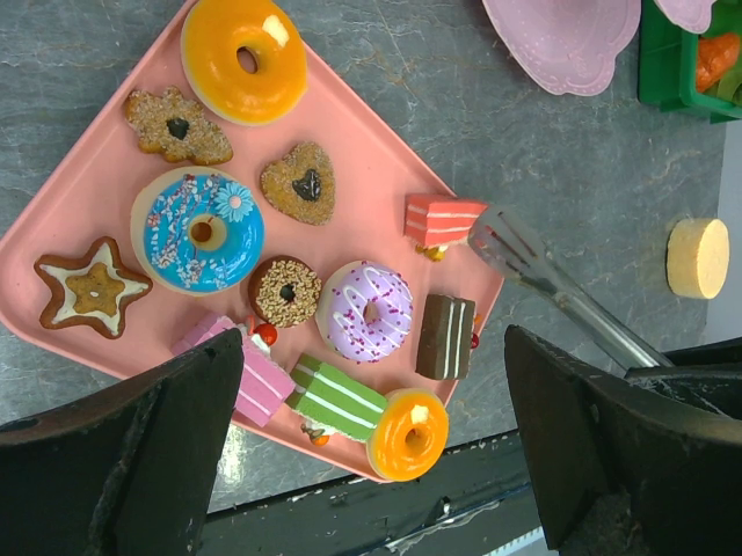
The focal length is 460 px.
Suppose the chocolate slice at pixel (444, 348) and the blue-glazed toy donut at pixel (197, 220) trade spots. Would the chocolate slice at pixel (444, 348) then be the one farther left in the image? Yes.
If a loop walks image rows from top to bottom, which of the big toy donut at pixel (220, 28) or the chocolate slice at pixel (444, 348) does it hit last? The chocolate slice.
Counting sideways only, which of the star-shaped toy cookie at pixel (94, 289) or the chocolate slice at pixel (444, 348) sits farther from the left side of the frame? The chocolate slice.
Scanning the image like a line of Arabic text, which would you come to first, the big toy donut at pixel (220, 28) or the star-shaped toy cookie at pixel (94, 289)? The big toy donut.
